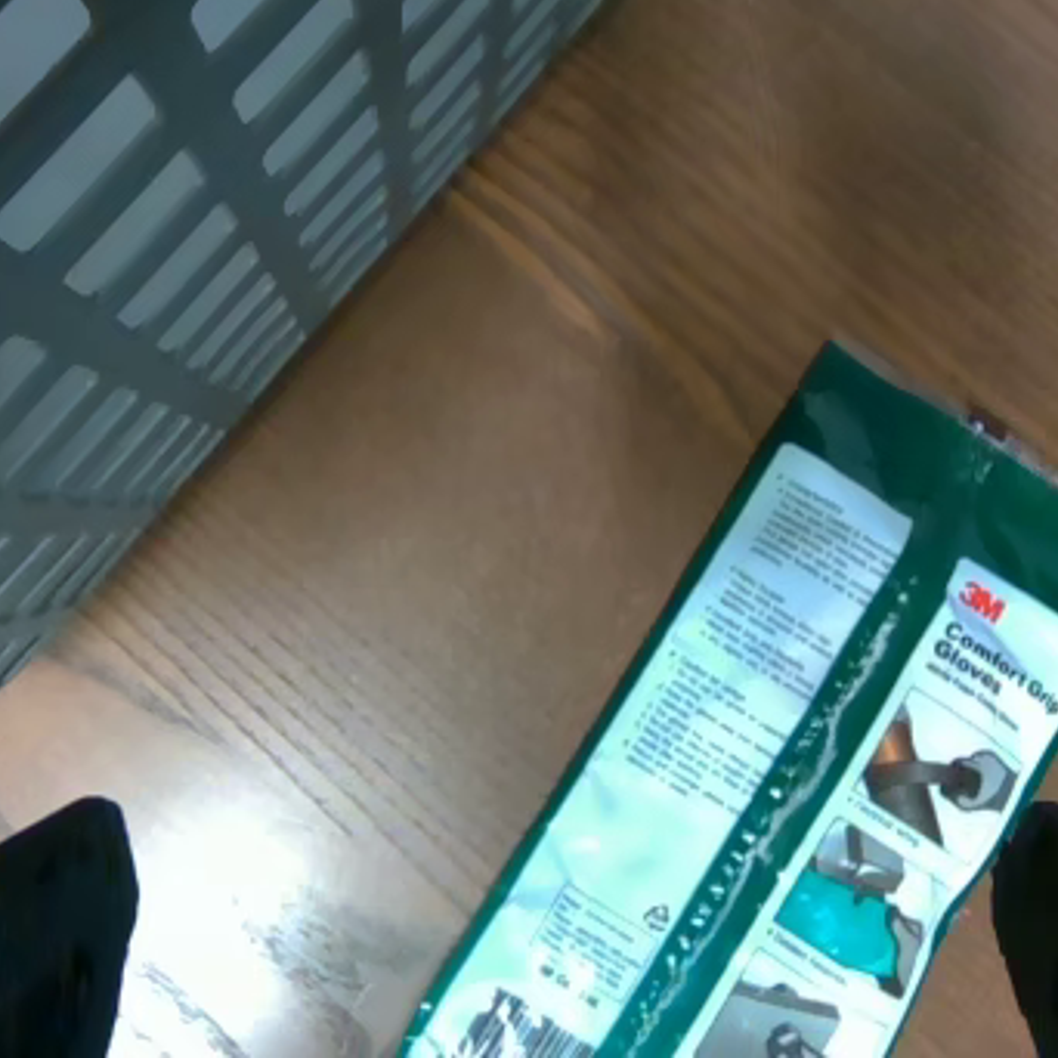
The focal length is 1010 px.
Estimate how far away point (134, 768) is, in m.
0.324
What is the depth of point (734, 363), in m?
0.347
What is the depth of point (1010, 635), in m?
0.333
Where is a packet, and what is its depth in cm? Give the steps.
Position in the image: (877, 654)
Opposite edges: (616, 693), (960, 902)
Size in the image = √((960 − 616)² + (902 − 693)²) = 403 px
Physical size ≈ 12.9 cm
Depth = focal length × physical size ÷ size in the image = 1010 × 12.9 ÷ 403 = 32.3 cm
